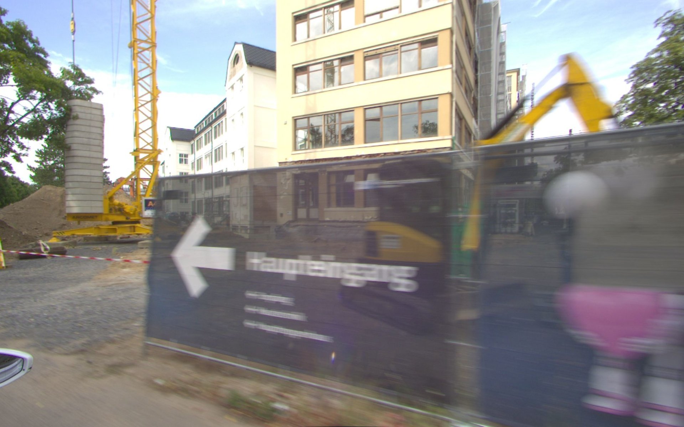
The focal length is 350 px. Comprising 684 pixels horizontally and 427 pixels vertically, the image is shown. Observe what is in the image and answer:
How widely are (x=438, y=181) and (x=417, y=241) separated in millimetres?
445

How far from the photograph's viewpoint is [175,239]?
382cm

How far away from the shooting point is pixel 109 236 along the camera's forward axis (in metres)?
19.9

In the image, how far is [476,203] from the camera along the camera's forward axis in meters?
2.36

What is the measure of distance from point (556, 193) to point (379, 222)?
3.87ft

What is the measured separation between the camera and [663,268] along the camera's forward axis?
1.89 metres

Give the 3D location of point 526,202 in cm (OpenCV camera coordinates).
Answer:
(118, -11, 224)

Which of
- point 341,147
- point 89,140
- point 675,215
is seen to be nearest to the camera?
point 675,215

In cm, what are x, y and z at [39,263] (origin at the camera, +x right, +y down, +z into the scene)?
(-1005, 138, 1161)

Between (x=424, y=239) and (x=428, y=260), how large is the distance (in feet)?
0.50

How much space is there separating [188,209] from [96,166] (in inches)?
641

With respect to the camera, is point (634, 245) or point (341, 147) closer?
point (634, 245)

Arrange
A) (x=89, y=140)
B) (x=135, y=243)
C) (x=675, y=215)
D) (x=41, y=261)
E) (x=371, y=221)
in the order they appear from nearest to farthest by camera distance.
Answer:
(x=675, y=215), (x=371, y=221), (x=41, y=261), (x=89, y=140), (x=135, y=243)

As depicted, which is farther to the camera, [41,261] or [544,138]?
[41,261]

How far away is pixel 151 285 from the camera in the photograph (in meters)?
8.18

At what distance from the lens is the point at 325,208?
9.72 feet

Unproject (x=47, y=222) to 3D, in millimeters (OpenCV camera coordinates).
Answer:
(-21422, 143, 25373)

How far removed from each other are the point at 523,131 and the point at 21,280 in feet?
36.5

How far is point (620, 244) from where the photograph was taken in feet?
6.52

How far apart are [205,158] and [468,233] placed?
2792 inches

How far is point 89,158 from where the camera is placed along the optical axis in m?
16.3

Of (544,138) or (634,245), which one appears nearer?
(634,245)

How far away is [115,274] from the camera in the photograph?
985cm
